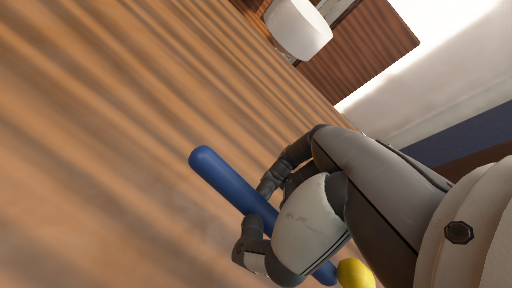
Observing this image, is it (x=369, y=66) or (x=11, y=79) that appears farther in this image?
(x=369, y=66)

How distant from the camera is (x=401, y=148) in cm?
272.7

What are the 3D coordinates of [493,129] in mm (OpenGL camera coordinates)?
(2118, 129, -1926)

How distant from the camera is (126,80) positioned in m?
0.25

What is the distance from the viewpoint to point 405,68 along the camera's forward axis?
2.18m

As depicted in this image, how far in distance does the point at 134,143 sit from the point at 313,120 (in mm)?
368

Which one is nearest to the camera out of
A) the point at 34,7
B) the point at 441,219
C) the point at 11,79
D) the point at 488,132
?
the point at 441,219

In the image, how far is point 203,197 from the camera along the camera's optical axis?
0.23 m

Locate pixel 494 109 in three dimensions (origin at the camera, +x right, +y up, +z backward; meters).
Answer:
(2.253, 0.326, -2.041)

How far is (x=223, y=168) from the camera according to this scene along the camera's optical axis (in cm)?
12.6

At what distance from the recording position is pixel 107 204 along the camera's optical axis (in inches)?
7.06

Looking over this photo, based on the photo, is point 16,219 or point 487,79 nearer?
point 16,219

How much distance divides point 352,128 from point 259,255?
58.0 cm

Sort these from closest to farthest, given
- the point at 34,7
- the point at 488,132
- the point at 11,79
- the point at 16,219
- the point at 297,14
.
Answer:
the point at 16,219 < the point at 11,79 < the point at 34,7 < the point at 297,14 < the point at 488,132

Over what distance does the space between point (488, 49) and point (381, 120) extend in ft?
3.39

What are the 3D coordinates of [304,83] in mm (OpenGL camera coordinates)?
(124, 155, -552)

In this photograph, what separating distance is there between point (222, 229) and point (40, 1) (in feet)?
1.02

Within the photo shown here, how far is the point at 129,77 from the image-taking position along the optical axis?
0.25 meters

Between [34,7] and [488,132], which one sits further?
[488,132]

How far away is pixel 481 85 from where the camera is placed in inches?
81.48

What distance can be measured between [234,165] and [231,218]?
2.68 inches

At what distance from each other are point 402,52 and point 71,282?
212.9 centimetres

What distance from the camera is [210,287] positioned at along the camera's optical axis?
196 millimetres
